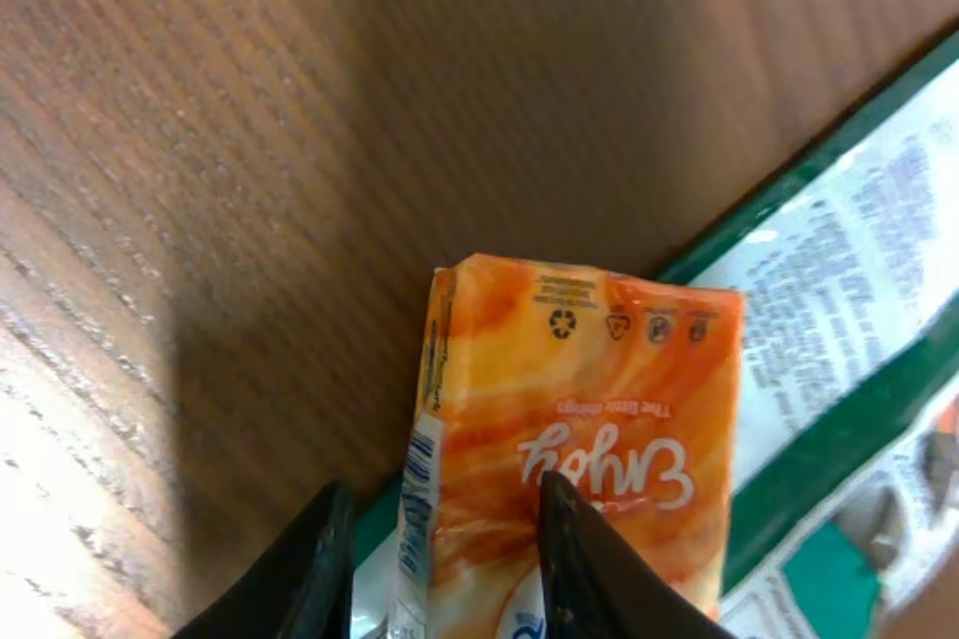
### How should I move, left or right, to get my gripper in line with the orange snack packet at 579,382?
right

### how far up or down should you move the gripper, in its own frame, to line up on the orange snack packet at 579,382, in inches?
1.0 up

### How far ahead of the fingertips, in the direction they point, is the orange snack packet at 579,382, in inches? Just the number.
0.2

